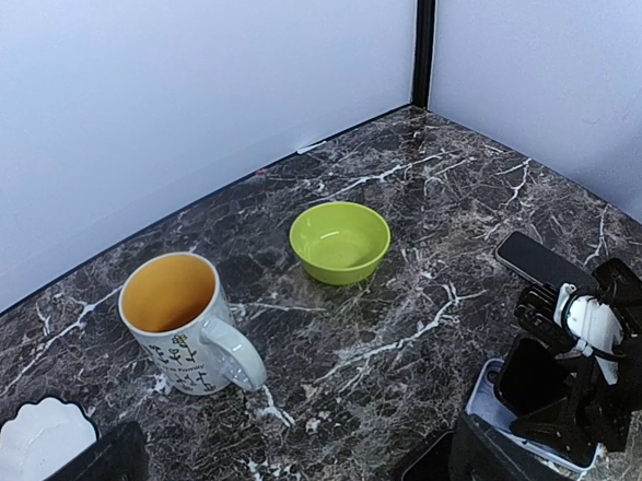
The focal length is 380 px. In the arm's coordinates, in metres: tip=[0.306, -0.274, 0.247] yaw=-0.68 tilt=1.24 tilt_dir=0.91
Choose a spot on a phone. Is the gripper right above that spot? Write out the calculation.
Phone: at (530, 376)
Spot straight below the gripper: below the picture
Error right in the picture ≈ 0.204 m
Error up in the picture ≈ 0.096 m
Picture right, in the arm's axes = (cos(yaw), sin(yaw)) = (cos(-0.68), sin(-0.68)) = (0.778, -0.629)
Picture up, in the arm's axes = (-sin(yaw), cos(yaw)) = (0.629, 0.778)
Move = error right · picture right + error up · picture up = 0.204 · (0.778, -0.629) + 0.096 · (0.629, 0.778) = (0.219, -0.054) m
New position = tip + move = (0.306, -0.274) + (0.219, -0.054) = (0.525, -0.328) m
Length of the move = √(0.219² + (-0.054)²) = 0.226 m
Lined up (within 0.02 m)? 0.226 ≥ 0.02, so no
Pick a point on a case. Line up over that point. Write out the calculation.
Case: at (495, 403)
Spot straight below the gripper: below the picture
Error right in the picture ≈ 0.172 m
Error up in the picture ≈ 0.085 m
Picture right, in the arm's axes = (cos(yaw), sin(yaw)) = (cos(-0.68), sin(-0.68)) = (0.778, -0.629)
Picture up, in the arm's axes = (-sin(yaw), cos(yaw)) = (0.629, 0.778)
Move = error right · picture right + error up · picture up = 0.172 · (0.778, -0.629) + 0.085 · (0.629, 0.778) = (0.187, -0.042) m
New position = tip + move = (0.306, -0.274) + (0.187, -0.042) = (0.493, -0.316) m
Length of the move = √(0.187² + (-0.042)²) = 0.192 m
Lined up before moving (within 0.02 m)? 0.192 ≥ 0.02, so no
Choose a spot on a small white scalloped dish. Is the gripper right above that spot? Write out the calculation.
Small white scalloped dish: at (43, 441)
Spot straight below the gripper: below the picture
Error right in the picture ≈ -0.281 m
Error up in the picture ≈ 0.050 m
Picture right, in the arm's axes = (cos(yaw), sin(yaw)) = (cos(-0.68), sin(-0.68)) = (0.778, -0.629)
Picture up, in the arm's axes = (-sin(yaw), cos(yaw)) = (0.629, 0.778)
Move = error right · picture right + error up · picture up = -0.281 · (0.778, -0.629) + 0.050 · (0.629, 0.778) = (-0.187, 0.216) m
New position = tip + move = (0.306, -0.274) + (-0.187, 0.216) = (0.119, -0.058) m
Length of the move = √((-0.187)² + 0.216²) = 0.286 m
Lined up (within 0.02 m)? 0.286 ≥ 0.02, so no
